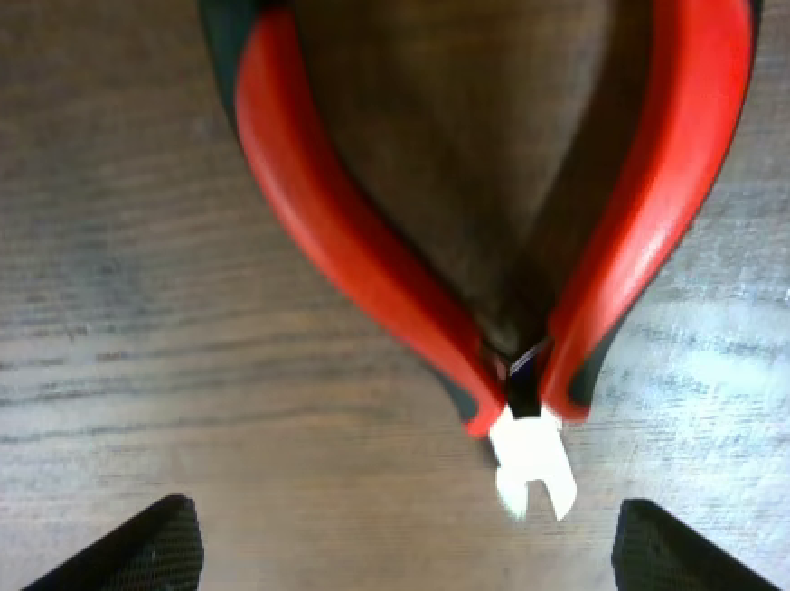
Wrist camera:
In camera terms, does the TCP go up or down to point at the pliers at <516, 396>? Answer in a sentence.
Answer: To aim directly at the pliers at <516, 396>, the end effector must shift, in its own camera frame, up.
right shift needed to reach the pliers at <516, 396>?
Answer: Yes
